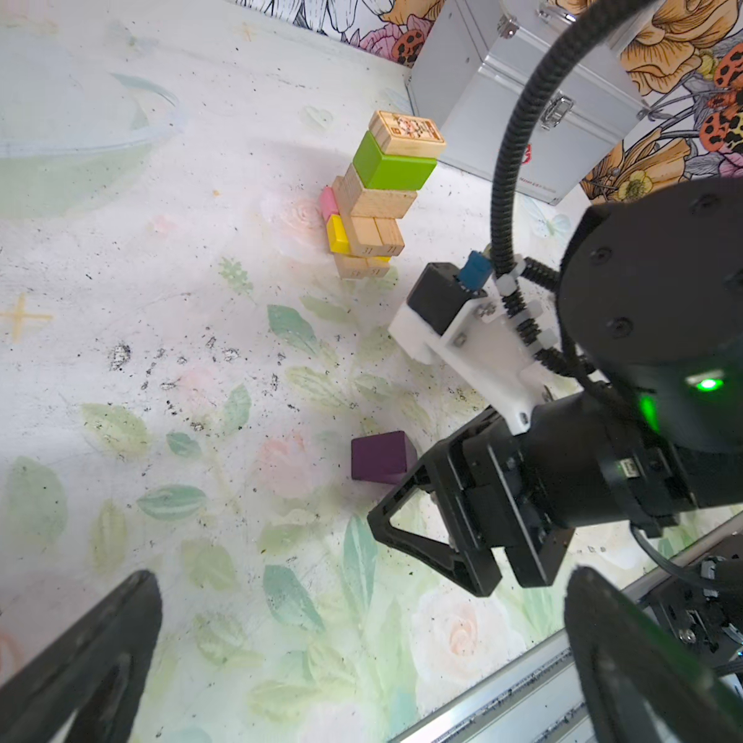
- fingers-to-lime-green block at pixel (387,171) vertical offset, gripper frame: Up 0.06 m.
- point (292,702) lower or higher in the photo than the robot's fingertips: Lower.
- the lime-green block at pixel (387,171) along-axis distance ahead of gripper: 0.30 m.
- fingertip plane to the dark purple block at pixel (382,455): 0.18 m.
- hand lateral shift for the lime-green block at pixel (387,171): Right 0.02 m.
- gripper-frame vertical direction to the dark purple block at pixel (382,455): Down.
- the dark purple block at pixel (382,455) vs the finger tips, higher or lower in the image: Higher.
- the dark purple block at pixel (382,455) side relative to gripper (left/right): Right.
